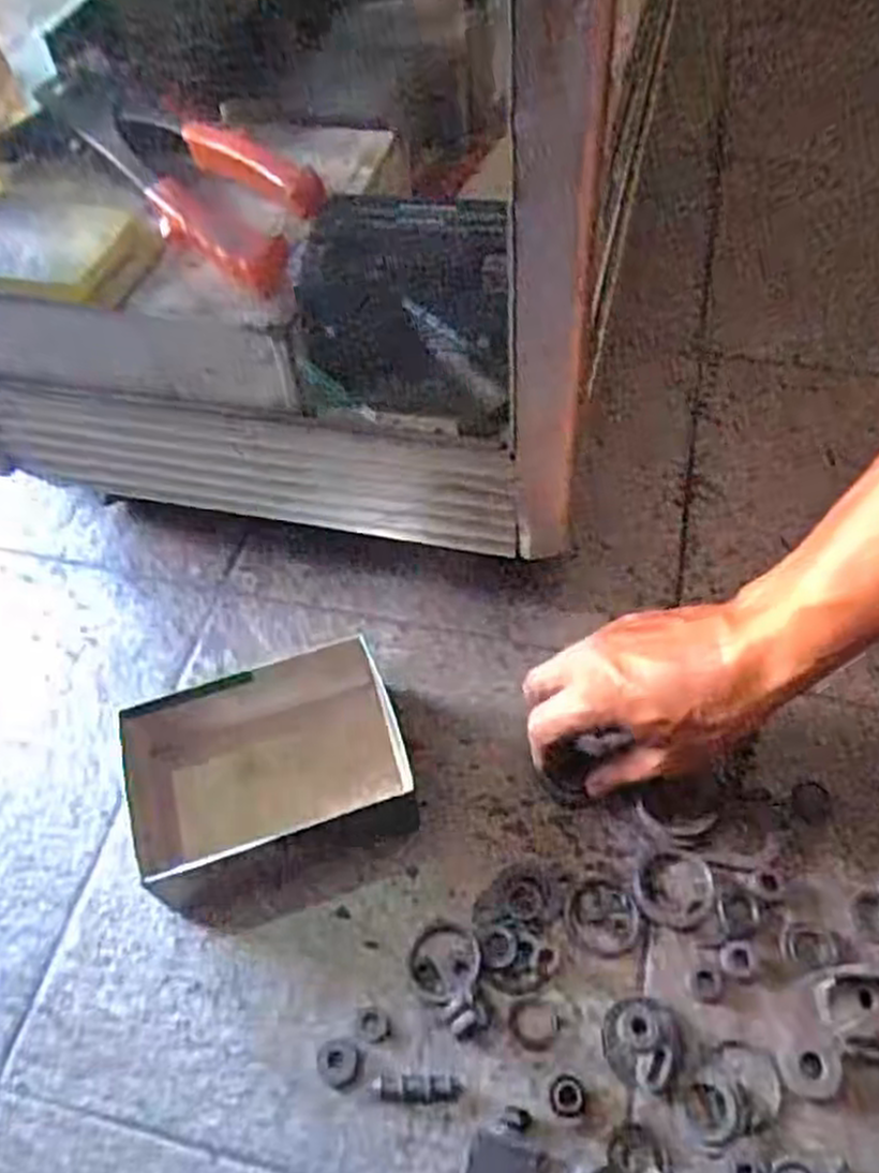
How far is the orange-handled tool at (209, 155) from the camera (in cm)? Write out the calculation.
Edges: (54, 78), (310, 219)
Actual size parallel to the image plane ≈ 16.8 cm
Size in pixels = √((310 − 54)² + (219 − 78)²) = 292 px
Focal length ≈ 850 px
Depth = focal length × actual size ÷ size in pixels = 850 × 16.8 ÷ 292 = 48.9 cm
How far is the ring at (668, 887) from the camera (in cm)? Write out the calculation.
Edges: (633, 891), (715, 891)
Actual size parallel to the image plane ≈ 4.3 cm
Size in pixels = 715 − 633 = 82 px
Depth = focal length × actual size ÷ size in pixels = 850 × 4.3 ÷ 82 = 44.6 cm
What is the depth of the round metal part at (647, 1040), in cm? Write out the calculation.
Edges: (643, 997), (643, 1091)
Actual size parallel to the image plane ≈ 4.5 cm
Size in pixels = 1091 − 997 = 94 px
Depth = focal length × actual size ÷ size in pixels = 850 × 4.5 ÷ 94 = 40.7 cm
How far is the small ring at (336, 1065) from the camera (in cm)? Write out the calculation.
Edges: (339, 1039), (339, 1091)
Actual size parallel to the image plane ≈ 2.5 cm
Size in pixels = 1091 − 1039 = 52 px
Depth = focal length × actual size ÷ size in pixels = 850 × 2.5 ÷ 52 = 40.9 cm
